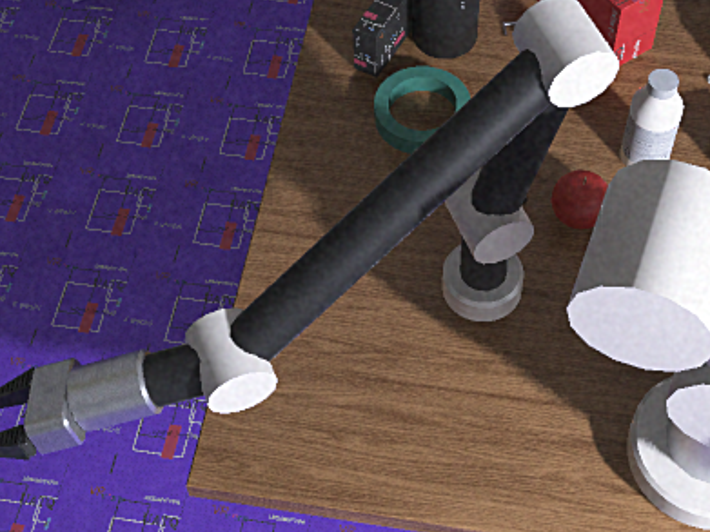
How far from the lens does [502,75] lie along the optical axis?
3.278 ft

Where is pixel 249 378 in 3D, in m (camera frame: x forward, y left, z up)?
(1.047, 0.087, -0.093)

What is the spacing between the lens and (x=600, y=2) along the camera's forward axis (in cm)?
136.5

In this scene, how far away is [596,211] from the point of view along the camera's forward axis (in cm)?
127.1

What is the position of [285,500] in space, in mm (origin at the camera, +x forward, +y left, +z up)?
(1169, 63, -215)

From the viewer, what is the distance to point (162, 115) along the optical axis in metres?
2.28

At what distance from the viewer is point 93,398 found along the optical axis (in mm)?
1070

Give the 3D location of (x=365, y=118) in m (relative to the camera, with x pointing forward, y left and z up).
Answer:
(1.399, -0.012, 0.164)

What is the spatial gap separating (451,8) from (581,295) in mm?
550

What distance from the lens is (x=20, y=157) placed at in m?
2.24

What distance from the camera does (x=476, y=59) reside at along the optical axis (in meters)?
1.44

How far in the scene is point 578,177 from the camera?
127.9 centimetres

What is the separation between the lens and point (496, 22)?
1.47m

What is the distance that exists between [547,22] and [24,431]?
551 mm
